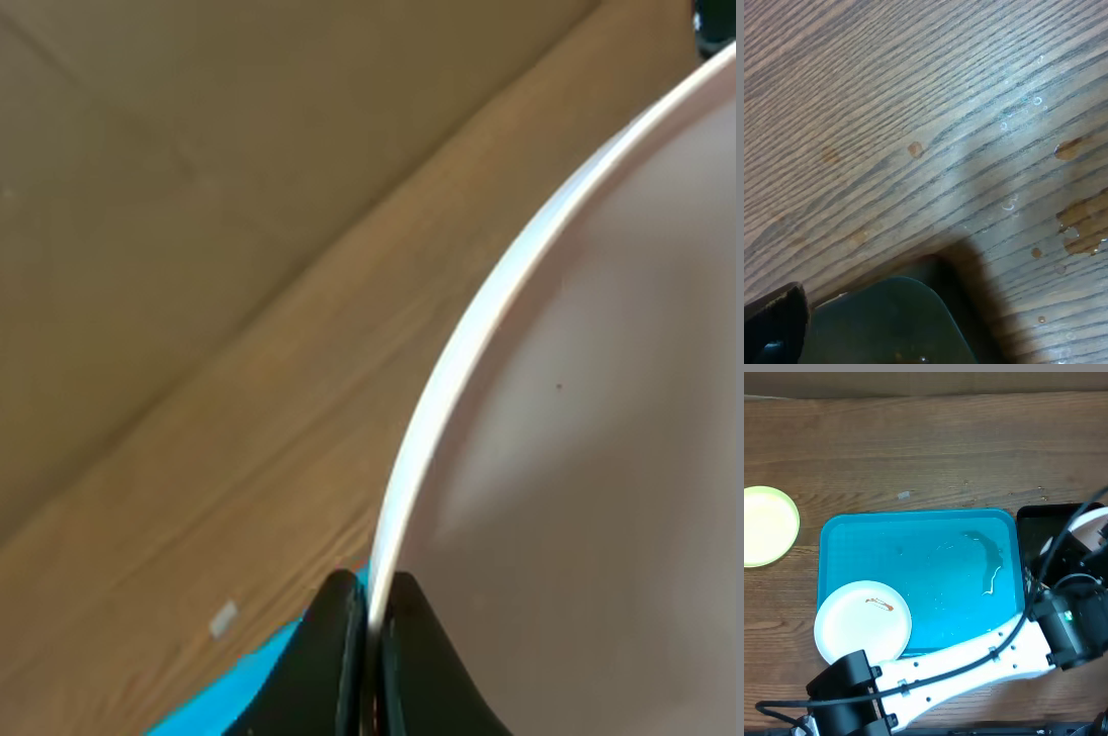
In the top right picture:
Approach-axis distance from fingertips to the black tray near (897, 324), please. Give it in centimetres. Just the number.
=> 5.9
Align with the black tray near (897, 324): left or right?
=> left
